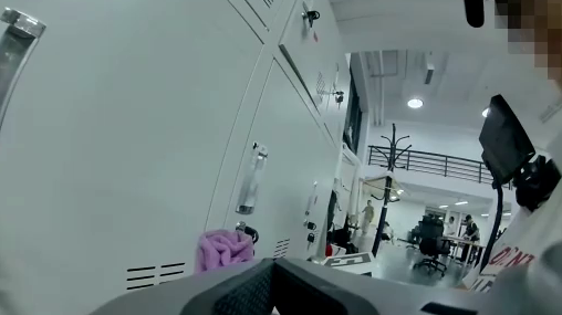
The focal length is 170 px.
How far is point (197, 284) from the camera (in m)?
0.071
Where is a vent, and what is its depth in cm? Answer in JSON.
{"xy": [155, 276], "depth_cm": 14.0}
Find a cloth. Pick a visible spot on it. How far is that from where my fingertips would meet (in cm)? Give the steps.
Where the fingertips would meet: at (283, 256), depth: about 11.0 cm
Cloth: at (224, 251), depth: about 18.3 cm
Forward = object depth - fingertip depth = 18.3 - 11.0 = 7.3 cm
Right of the fingertips: about -6.4 cm
Down from the fingertips: about 3.1 cm
Straight-line distance = sqrt(forward^2 + right^2 + down^2) = sqrt(7.3^2 + (-6.4)^2 + 3.1^2) = 10.2 cm
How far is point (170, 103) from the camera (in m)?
0.132
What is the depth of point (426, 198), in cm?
444.6
